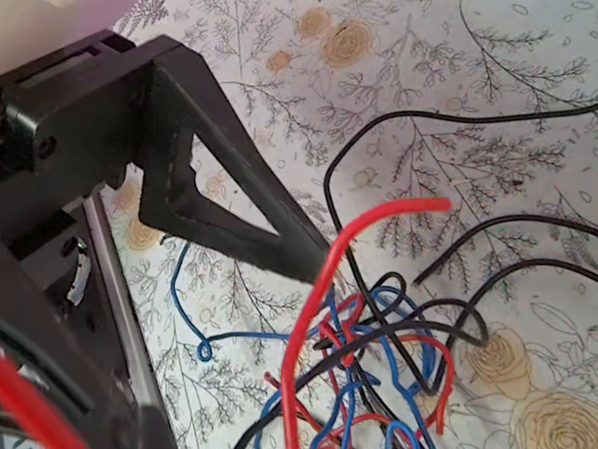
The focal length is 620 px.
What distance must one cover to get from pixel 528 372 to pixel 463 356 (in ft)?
0.090

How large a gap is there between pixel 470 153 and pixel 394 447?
0.512 ft

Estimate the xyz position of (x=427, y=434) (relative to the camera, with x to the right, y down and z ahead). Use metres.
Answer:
(0.054, 0.089, 0.351)

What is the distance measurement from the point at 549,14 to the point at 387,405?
0.234m

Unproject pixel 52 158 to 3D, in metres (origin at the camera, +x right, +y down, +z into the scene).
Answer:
(-0.074, -0.018, 0.178)

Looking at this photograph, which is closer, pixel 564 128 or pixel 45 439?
pixel 45 439

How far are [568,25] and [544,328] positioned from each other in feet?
0.546

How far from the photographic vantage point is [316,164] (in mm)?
442

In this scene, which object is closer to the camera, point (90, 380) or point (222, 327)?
point (90, 380)

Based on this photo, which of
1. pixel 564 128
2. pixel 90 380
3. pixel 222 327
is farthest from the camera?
pixel 222 327

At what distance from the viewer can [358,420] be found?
364 millimetres

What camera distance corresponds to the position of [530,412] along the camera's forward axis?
34.0cm

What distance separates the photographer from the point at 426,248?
15.28 inches

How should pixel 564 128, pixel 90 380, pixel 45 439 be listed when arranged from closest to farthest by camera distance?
pixel 45 439 < pixel 90 380 < pixel 564 128

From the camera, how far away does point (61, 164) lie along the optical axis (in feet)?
0.606

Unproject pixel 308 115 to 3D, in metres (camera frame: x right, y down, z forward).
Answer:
(0.004, -0.075, 0.462)

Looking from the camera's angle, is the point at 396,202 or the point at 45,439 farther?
the point at 396,202

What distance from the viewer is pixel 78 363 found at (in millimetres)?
133

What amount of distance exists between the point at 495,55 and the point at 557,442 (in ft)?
0.661

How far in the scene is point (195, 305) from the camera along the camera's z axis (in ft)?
1.443

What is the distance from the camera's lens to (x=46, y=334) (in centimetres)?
13.2

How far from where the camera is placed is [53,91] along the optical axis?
17.1 centimetres
